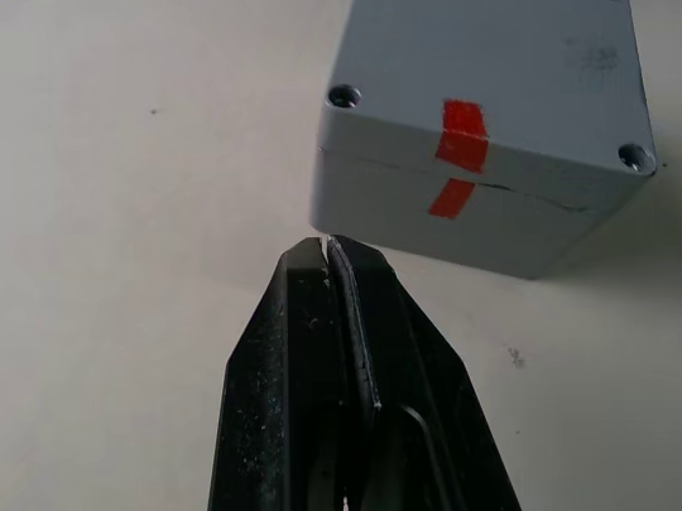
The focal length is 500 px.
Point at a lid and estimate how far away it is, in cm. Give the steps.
Position in the image: (494, 52)
Opposite edges: (341, 44), (646, 105)
Size in pixels = √((646 - 341)² + (105 - 44)²) = 311 px
True size ≈ 7.7 cm
Distance = focal length × true size / size in pixels = 500 × 7.7 / 311 = 12.4 cm
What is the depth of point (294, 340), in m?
0.065
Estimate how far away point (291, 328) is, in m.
0.066
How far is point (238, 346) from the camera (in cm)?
6.8
